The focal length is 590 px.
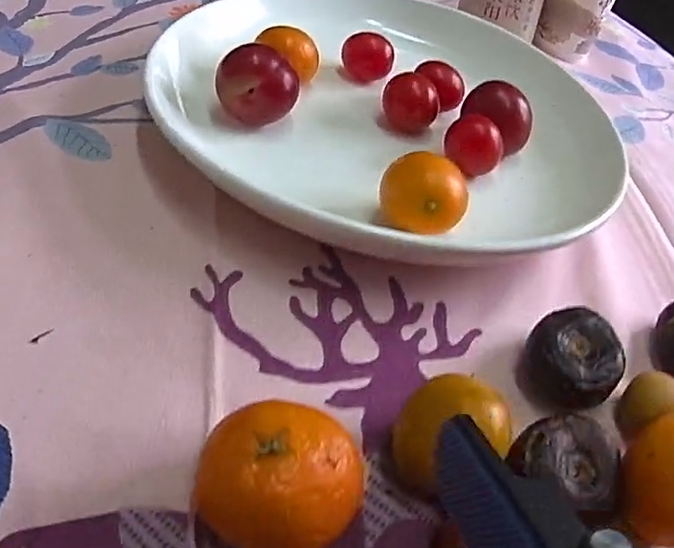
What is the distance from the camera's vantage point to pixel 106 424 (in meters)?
0.173

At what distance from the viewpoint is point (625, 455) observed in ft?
0.586

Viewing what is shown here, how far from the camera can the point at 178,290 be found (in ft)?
0.705

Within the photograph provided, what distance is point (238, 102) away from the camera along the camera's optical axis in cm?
26.8

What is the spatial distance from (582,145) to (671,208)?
0.075m

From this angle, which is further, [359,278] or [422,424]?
[359,278]

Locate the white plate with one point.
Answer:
[565, 231]

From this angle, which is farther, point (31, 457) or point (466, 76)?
point (466, 76)

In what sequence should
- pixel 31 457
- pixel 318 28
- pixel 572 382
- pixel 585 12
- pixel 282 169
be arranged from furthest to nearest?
pixel 585 12, pixel 318 28, pixel 282 169, pixel 572 382, pixel 31 457

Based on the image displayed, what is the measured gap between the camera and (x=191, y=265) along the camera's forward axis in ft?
0.735

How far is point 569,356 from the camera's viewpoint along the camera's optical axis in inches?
8.01

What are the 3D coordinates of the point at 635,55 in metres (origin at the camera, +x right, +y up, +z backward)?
(0.278, 0.190, -0.458)

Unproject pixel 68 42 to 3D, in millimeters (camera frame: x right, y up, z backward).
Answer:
(-173, 156, -341)

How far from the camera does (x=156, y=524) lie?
156 millimetres

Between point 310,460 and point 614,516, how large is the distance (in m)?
0.109

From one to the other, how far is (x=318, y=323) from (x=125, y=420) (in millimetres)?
78

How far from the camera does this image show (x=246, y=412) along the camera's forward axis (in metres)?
0.152

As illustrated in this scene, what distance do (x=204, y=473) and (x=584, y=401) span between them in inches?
5.38
